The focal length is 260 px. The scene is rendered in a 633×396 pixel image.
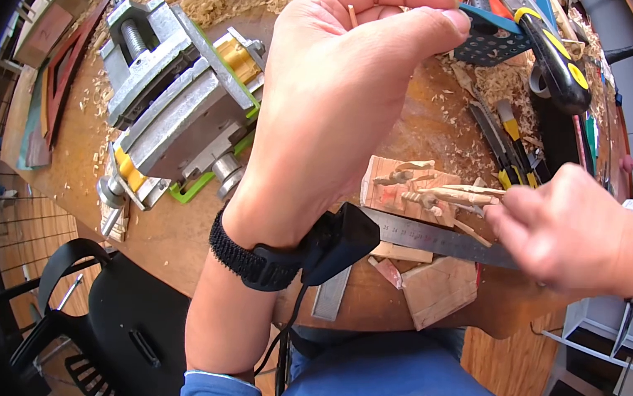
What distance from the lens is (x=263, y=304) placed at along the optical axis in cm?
19.8

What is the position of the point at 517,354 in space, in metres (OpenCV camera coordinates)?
(1.398, 1.187, 1.152)

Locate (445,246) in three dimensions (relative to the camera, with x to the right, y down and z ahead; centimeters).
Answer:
(14.1, 5.5, 25.4)

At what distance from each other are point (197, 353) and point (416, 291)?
239 mm

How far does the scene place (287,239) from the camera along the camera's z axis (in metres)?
0.13

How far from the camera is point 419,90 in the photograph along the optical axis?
0.26m

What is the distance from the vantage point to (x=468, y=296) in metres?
0.26

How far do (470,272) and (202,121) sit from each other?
319 mm

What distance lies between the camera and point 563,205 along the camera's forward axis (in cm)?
8.9

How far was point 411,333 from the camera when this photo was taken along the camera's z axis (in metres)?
0.39

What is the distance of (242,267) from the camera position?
12.6 centimetres

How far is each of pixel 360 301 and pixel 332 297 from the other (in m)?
0.03

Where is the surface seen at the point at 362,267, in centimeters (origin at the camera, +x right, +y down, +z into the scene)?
(4.7, 7.4, 26.1)

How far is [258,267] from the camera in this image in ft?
0.42

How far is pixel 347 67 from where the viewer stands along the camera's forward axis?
0.228ft

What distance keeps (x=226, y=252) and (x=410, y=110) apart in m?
0.23

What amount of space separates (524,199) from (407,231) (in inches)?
5.50
